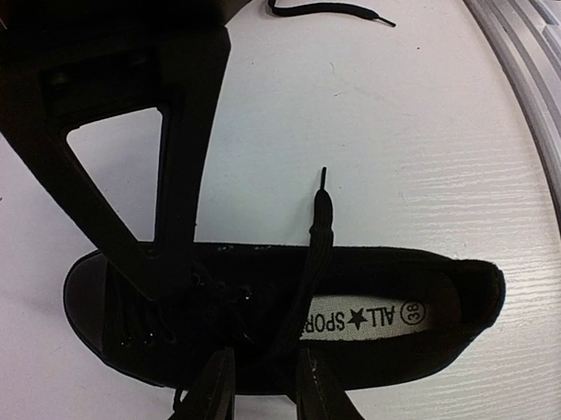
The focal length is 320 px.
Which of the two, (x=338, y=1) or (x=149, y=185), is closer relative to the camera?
(x=149, y=185)

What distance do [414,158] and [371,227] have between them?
5.6 centimetres

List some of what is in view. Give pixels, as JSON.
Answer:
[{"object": "black lace", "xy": [316, 235]}]

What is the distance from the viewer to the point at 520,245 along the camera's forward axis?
0.503ft

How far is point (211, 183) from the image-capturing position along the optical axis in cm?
22.5

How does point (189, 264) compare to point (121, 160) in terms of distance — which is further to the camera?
point (121, 160)

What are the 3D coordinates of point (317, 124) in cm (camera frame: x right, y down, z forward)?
(2.7, -6.2, 22.1)

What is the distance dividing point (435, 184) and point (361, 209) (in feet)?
0.168

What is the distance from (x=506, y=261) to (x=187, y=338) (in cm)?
18.3

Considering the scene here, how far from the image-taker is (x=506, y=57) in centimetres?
19.8

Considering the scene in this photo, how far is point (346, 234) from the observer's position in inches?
7.31

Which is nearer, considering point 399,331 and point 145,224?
point 399,331

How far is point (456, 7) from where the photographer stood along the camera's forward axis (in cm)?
23.8

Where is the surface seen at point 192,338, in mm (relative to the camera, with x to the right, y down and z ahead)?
(-42, 62, 140)

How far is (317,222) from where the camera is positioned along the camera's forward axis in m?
0.190

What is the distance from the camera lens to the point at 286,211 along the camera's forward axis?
0.201 metres

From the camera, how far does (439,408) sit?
0.437 ft

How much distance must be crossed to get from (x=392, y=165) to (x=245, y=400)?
171mm
